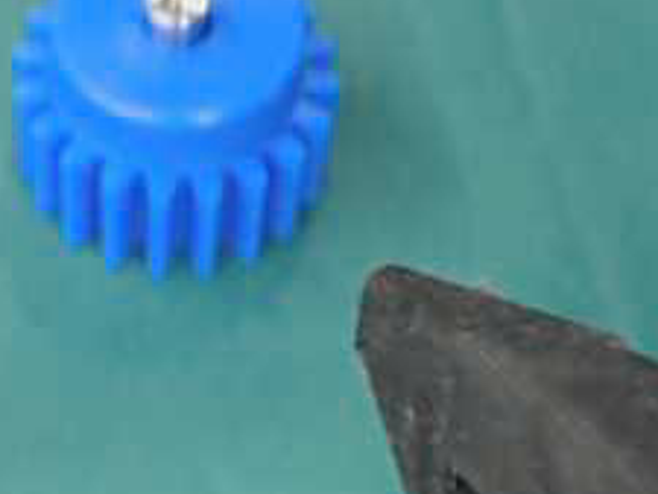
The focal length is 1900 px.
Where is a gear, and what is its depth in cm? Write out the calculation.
Position in the image: (174, 71)
Endpoints: (13, 102), (334, 102)
Size in pixels = 334 - 13 = 321 px
Actual size ≈ 6.3 cm
Depth = focal length × actual size / size in pixels = 1900 × 6.3 / 321 = 37.3 cm
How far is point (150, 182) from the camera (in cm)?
36.3
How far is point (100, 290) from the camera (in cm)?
38.2
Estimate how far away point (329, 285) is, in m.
0.383
